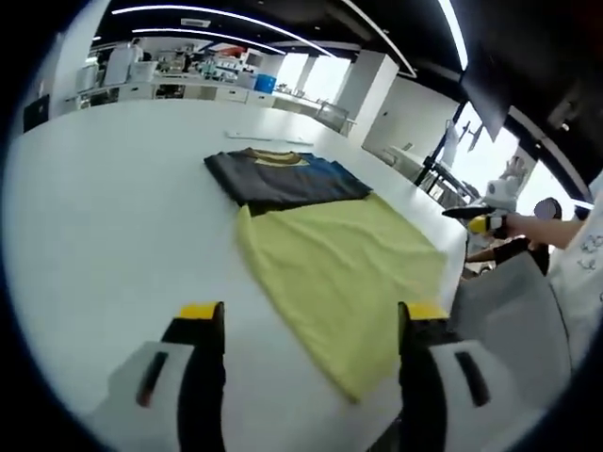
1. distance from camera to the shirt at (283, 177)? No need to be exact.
Approx. 35 centimeters
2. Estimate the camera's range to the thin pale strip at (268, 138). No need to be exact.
Approx. 52 centimeters
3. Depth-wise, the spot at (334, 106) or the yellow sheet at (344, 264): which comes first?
The yellow sheet at (344, 264)
